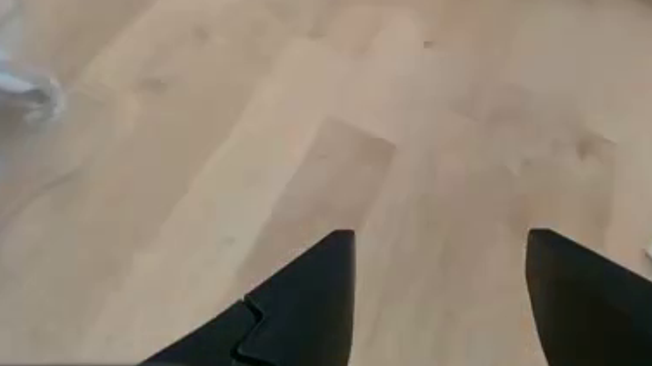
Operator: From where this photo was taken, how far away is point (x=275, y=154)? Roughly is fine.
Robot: Around 33 centimetres.
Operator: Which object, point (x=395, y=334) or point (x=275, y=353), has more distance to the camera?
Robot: Point (x=395, y=334).
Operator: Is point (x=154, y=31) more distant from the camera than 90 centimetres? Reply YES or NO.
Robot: NO.
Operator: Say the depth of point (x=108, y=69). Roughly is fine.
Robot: Around 34 centimetres.
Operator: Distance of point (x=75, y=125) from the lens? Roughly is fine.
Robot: Around 32 centimetres.
